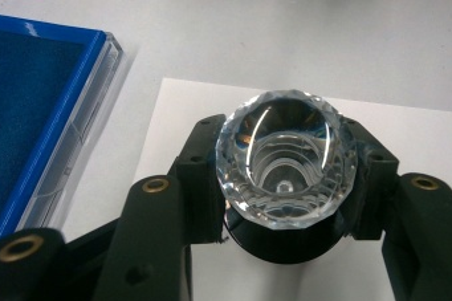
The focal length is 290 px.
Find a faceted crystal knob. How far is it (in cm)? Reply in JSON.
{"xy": [286, 151], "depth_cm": 10.1}
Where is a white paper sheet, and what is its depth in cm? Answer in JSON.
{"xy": [336, 287], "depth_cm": 11.5}
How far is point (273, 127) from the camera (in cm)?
10.2
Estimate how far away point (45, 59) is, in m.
0.14
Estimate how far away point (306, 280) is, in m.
0.12
